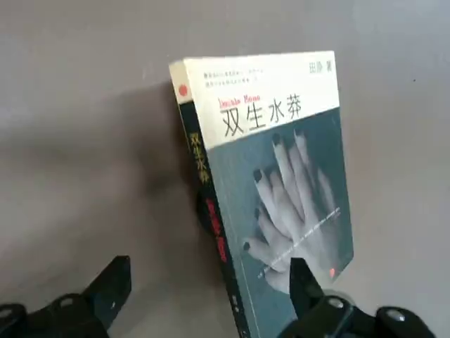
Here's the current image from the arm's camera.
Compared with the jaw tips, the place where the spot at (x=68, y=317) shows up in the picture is lower.
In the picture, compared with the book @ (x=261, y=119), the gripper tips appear lower.
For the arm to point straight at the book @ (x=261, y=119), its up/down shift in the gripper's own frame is 8.3 cm up.
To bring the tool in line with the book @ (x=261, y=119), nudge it right.
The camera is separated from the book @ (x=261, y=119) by 18.7 cm.
